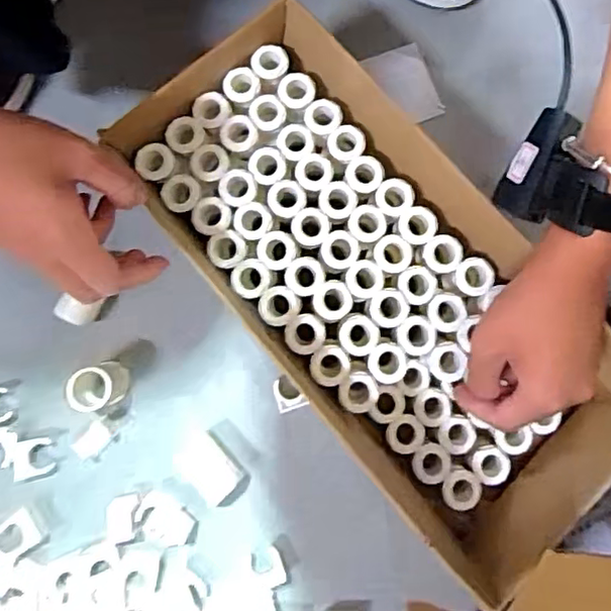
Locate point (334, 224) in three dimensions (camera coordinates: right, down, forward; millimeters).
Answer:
(22, -59, 429)

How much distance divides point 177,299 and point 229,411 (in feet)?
0.316

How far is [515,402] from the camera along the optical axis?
1.244ft

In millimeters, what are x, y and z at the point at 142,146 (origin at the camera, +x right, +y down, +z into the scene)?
(-113, -112, 422)

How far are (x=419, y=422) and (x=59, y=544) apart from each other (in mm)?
278

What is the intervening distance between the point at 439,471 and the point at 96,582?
0.836 feet

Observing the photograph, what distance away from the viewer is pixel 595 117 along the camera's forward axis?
302 mm

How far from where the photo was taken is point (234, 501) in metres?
0.499

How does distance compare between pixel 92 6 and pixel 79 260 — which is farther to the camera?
pixel 92 6

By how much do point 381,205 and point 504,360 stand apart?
0.133 metres

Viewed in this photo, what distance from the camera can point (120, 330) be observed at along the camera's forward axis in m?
0.502

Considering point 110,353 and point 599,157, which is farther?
point 110,353

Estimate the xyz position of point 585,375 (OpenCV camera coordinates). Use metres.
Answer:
(0.161, 0.038, 0.355)

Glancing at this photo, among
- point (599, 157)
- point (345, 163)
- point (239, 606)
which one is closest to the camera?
point (599, 157)

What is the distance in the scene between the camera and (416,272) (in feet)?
1.401

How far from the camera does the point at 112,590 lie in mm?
490

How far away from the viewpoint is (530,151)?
354 mm

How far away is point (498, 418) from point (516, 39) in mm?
327

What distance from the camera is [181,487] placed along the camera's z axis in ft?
1.628

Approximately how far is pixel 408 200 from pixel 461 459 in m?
0.189

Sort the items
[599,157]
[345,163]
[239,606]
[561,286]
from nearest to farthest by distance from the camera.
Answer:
1. [599,157]
2. [561,286]
3. [345,163]
4. [239,606]

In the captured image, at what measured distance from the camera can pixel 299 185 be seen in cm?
42.7
